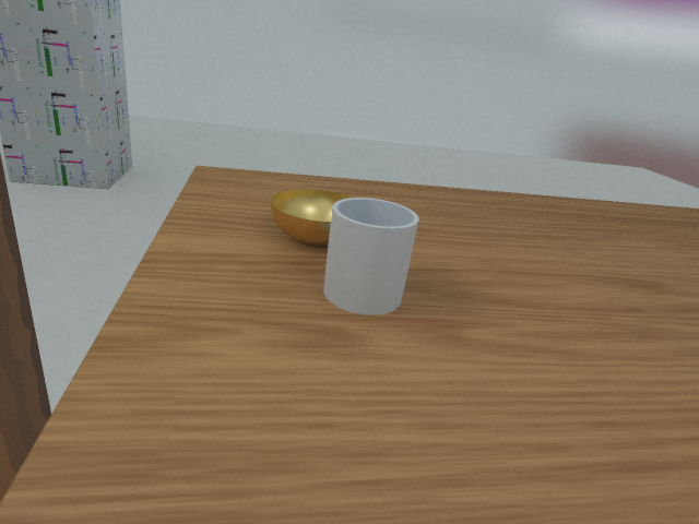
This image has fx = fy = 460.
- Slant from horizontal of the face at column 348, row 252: 90 degrees
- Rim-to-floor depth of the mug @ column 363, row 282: 8.2 cm
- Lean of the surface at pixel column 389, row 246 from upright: 0 degrees
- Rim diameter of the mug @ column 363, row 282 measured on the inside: 7.4 cm
